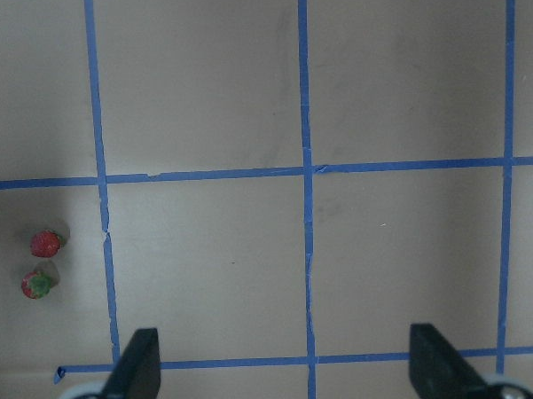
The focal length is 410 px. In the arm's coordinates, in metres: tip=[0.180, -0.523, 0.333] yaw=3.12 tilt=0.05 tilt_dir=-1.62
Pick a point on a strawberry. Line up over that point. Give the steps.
Strawberry: at (47, 243)
Spot straight below the gripper: (263, 221)
Gap right in the picture: about -0.247 m
Gap up in the picture: about -0.016 m
Picture right, in the arm's axes = (cos(yaw), sin(yaw)) = (cos(3.12), sin(3.12)) = (-1.000, 0.022)
Picture up, in the arm's axes = (-sin(yaw), cos(yaw)) = (-0.022, -1.000)
Move = gap right * picture right + gap up * picture up = -0.247 * (-1.000, 0.022) + (-0.016) * (-0.022, -1.000) = (0.247, 0.011) m
New position = tip + move = (0.180, -0.523) + (0.247, 0.011) = (0.427, -0.512) m
Length of the move = sqrt(0.247^2 + 0.011^2) = 0.247 m
Already lined up (within 0.02 m)? 0.247 >= 0.02, so no
